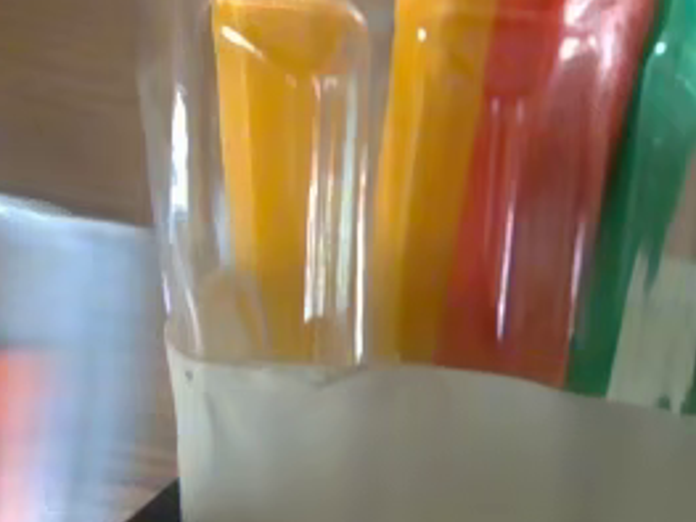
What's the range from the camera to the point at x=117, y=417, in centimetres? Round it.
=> The scene depth at the point at x=117, y=417 is 38 cm.
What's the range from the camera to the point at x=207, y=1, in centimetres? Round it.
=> The scene depth at the point at x=207, y=1 is 35 cm.
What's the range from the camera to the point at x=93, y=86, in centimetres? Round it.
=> The scene depth at the point at x=93, y=86 is 37 cm.
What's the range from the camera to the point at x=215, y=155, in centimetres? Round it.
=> The scene depth at the point at x=215, y=155 is 36 cm.
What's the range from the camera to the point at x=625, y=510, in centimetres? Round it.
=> The scene depth at the point at x=625, y=510 is 7 cm.
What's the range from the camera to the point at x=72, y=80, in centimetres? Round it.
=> The scene depth at the point at x=72, y=80 is 37 cm.
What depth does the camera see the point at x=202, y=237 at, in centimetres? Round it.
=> From the viewpoint of this photo, the point at x=202, y=237 is 36 cm away.
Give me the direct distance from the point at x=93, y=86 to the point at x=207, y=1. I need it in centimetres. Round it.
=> The distance from the point at x=93, y=86 to the point at x=207, y=1 is 6 cm.
